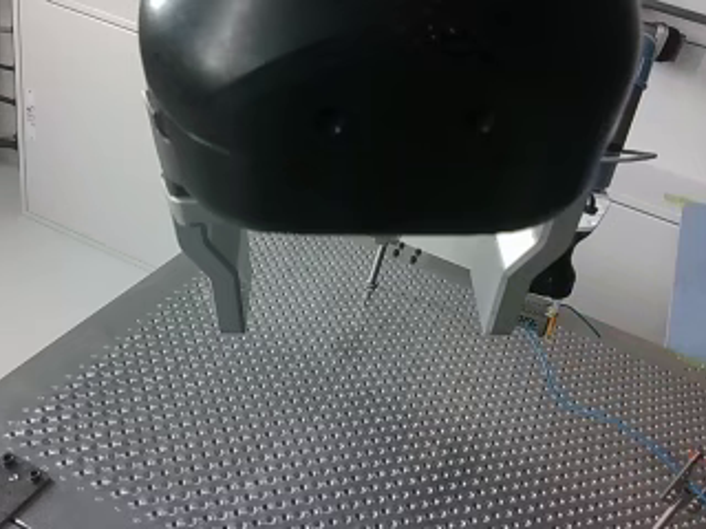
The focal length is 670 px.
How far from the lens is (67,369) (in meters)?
0.697

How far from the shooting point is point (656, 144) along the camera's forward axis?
1.575 m

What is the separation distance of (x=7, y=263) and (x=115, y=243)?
30.7 cm

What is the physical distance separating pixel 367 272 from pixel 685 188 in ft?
2.971

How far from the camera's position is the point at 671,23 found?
1.466m

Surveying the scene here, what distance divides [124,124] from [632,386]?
1435 mm

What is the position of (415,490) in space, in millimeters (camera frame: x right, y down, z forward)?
(64, 230, 679)

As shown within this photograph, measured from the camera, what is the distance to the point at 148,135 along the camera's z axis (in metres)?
1.793

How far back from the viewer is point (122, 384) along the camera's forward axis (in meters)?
0.699

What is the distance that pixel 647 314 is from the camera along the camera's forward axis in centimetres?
146.8

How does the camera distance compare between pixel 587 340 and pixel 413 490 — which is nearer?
pixel 413 490

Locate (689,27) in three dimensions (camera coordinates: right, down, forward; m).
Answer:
(0.700, -0.494, 1.459)

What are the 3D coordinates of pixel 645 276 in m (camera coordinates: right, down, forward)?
(0.607, 0.026, 1.437)

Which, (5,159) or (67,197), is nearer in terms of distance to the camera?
(67,197)

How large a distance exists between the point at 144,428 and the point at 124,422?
2.1 cm

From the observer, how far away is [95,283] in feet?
6.326

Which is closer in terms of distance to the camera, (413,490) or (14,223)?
(413,490)

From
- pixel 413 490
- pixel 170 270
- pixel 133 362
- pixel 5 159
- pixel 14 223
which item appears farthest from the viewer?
pixel 5 159

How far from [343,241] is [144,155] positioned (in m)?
0.977

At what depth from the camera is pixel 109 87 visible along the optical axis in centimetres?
176.4

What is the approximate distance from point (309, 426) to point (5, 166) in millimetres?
2082

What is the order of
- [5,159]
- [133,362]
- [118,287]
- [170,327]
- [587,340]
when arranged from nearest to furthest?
1. [133,362]
2. [170,327]
3. [587,340]
4. [118,287]
5. [5,159]

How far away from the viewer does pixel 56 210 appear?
80.66 inches
